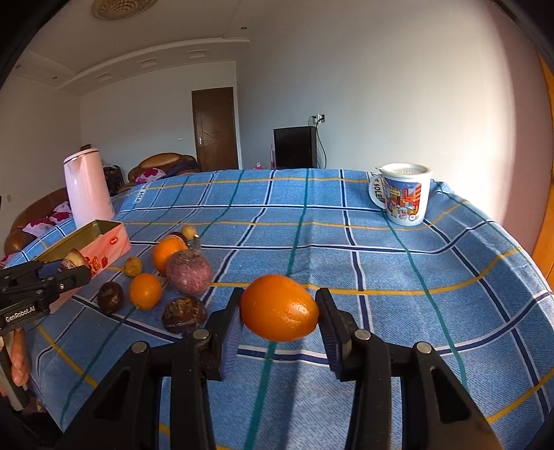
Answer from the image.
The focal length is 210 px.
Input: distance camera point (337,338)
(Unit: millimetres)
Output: It's about 72 mm away.
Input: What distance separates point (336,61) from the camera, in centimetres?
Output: Its depth is about 114.0 cm.
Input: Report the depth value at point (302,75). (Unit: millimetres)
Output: Somewhere near 1586 mm.
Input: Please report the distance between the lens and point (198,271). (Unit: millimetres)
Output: Estimated at 190 mm.
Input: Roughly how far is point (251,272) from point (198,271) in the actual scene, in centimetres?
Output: Close to 6.5 cm.
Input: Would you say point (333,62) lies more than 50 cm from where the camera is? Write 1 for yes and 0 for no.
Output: 1
